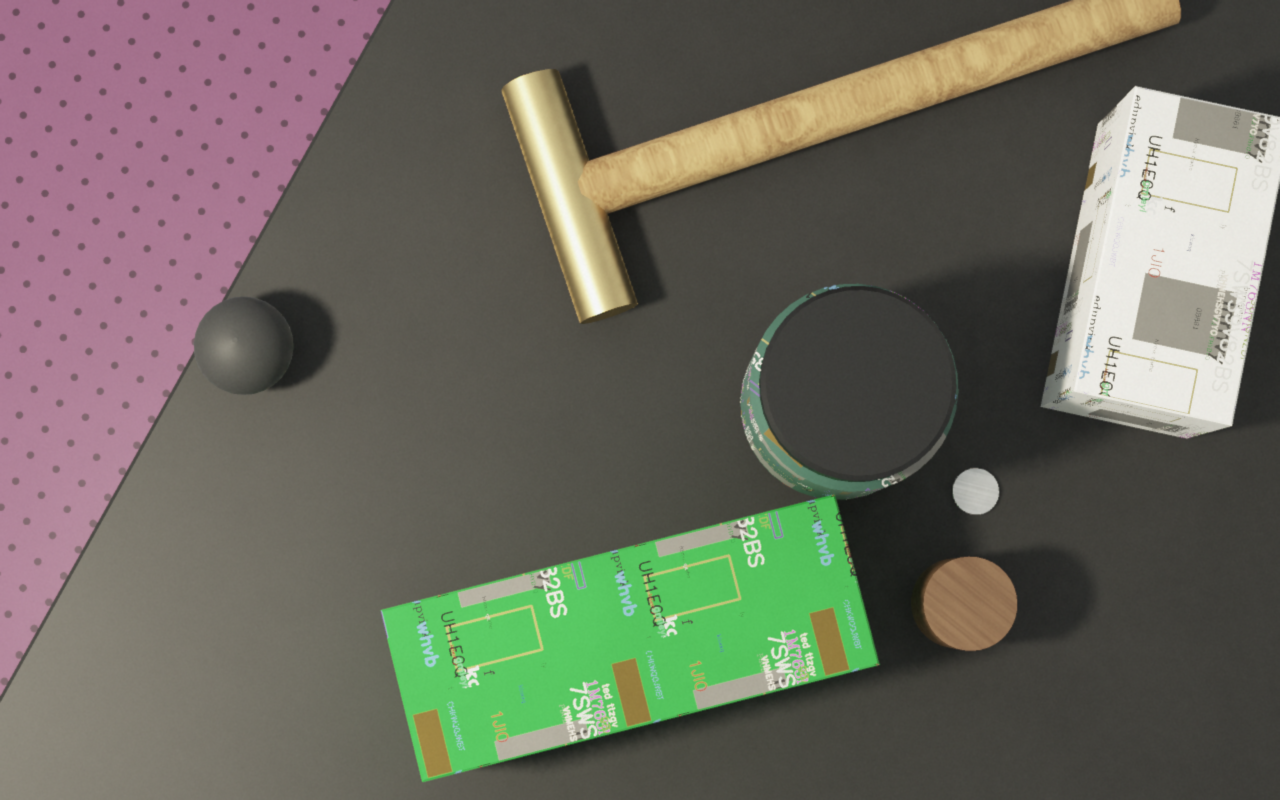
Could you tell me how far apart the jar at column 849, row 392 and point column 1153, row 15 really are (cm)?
Approx. 24.1 centimetres.
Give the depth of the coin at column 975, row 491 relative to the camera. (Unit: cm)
Approx. 98.0 centimetres.
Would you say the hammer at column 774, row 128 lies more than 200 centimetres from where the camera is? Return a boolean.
False
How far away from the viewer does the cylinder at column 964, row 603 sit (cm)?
Approx. 93.5 centimetres.
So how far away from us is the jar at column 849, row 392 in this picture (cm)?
Approx. 87.9 centimetres.
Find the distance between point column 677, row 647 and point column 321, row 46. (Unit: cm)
Approx. 114.0 centimetres.
